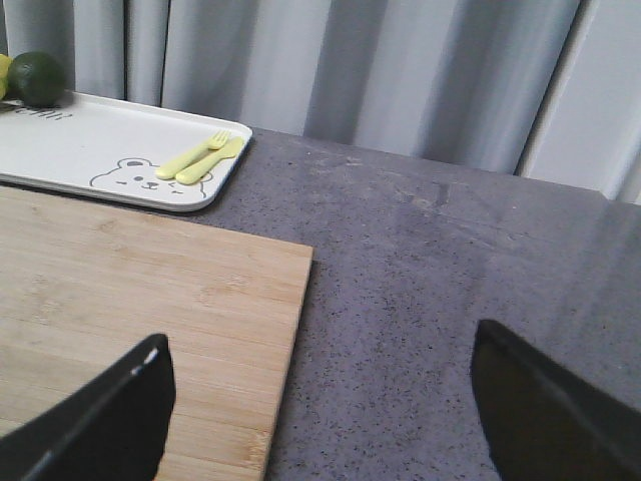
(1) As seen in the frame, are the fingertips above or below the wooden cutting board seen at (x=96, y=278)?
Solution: Below.
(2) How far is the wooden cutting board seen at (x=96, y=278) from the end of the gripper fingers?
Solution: 291 mm.
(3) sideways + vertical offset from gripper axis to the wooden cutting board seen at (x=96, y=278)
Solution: 164 mm to the left, 88 mm down.
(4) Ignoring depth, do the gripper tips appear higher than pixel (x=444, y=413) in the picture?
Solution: Yes.
